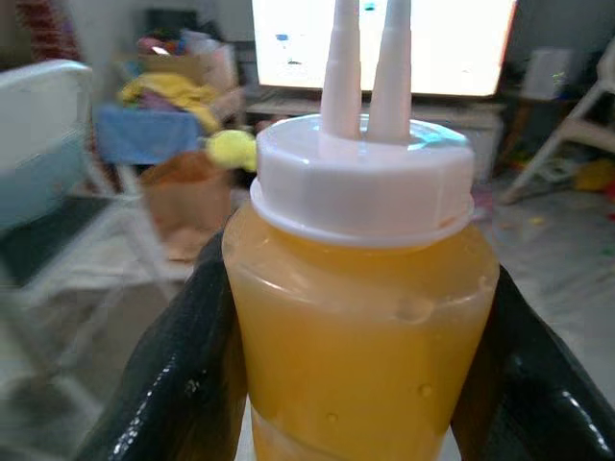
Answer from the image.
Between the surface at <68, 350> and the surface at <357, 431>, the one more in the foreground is the surface at <357, 431>.
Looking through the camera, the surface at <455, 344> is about 2 in away.
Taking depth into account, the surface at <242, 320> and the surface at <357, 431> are 1 in apart.
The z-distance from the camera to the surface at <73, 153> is 37 in.
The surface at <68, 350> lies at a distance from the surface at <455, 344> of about 39 in.
